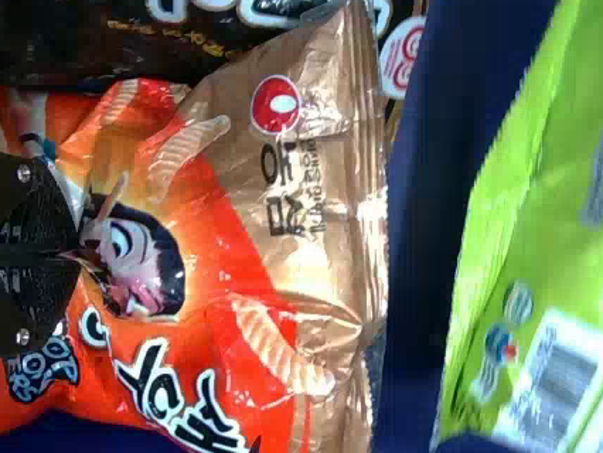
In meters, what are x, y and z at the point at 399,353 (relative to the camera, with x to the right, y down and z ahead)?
(0.041, 0.053, 0.233)

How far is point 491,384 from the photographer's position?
7.41 inches

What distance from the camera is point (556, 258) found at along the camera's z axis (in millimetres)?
169

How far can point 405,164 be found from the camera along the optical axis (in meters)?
0.22

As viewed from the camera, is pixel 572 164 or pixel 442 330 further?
pixel 442 330

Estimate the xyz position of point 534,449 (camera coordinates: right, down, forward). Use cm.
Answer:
(7.4, 7.1, 17.9)

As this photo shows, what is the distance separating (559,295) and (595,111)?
2.08 inches

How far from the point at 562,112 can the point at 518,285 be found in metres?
0.05

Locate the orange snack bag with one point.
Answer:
(302, 255)

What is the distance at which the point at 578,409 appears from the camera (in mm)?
170

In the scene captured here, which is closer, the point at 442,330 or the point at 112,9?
the point at 112,9

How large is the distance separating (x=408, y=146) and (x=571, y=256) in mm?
74

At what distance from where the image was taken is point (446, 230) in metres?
0.22

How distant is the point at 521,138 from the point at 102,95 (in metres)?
0.13

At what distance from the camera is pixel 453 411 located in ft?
0.66

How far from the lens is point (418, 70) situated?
21.0 cm

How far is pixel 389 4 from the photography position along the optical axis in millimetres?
171
